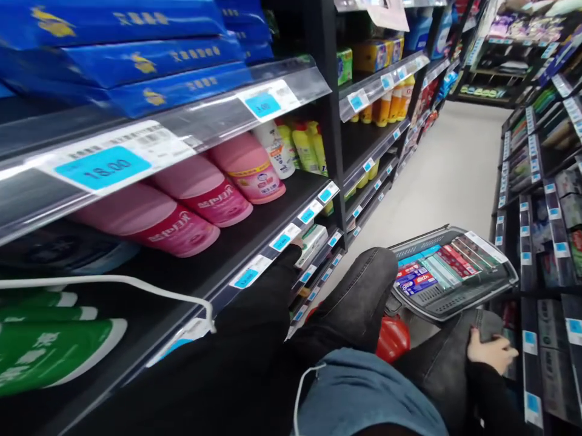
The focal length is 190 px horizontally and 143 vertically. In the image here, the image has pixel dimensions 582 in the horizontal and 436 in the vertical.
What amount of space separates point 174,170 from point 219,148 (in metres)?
0.082

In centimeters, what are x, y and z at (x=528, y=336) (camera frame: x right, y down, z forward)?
(79.0, 55.1, 44.2)

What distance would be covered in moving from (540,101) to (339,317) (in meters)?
2.365

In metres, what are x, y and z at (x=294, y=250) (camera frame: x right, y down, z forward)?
(0.013, 0.111, 0.540)

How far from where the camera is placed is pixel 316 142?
1.534 ft

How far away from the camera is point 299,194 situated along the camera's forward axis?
1.774 ft

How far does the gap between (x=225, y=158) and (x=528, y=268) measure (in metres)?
1.208

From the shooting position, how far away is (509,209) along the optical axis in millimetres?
876

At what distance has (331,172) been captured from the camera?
493mm

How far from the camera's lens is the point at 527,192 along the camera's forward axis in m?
0.753

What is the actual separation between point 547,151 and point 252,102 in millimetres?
1806

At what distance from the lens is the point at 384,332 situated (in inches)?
19.70

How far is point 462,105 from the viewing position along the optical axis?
1894 millimetres

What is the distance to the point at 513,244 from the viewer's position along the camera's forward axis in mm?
734

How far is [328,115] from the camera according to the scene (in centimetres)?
34.5

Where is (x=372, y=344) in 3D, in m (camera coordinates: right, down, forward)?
(0.177, 0.378, 0.408)

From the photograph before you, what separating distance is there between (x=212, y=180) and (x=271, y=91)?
0.692 feet

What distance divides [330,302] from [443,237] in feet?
2.255
